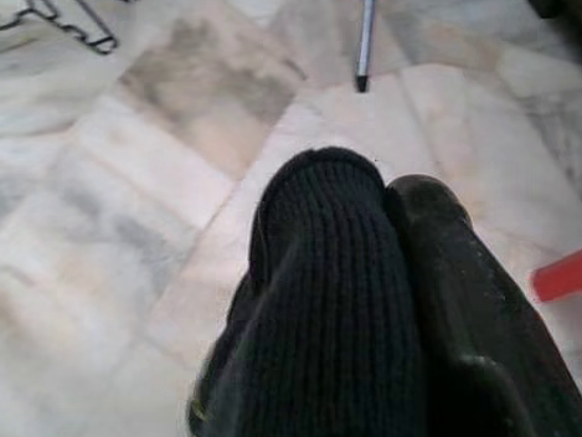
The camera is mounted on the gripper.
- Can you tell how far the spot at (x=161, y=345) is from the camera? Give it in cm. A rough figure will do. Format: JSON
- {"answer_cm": 71}
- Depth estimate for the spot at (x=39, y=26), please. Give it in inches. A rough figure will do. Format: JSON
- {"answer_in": 38}
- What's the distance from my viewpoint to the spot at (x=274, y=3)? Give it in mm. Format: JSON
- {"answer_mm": 1093}
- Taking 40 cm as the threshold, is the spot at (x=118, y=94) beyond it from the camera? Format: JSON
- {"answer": true}
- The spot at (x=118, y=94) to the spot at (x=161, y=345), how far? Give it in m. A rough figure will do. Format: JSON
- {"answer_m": 0.47}
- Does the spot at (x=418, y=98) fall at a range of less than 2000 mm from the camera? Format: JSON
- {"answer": true}
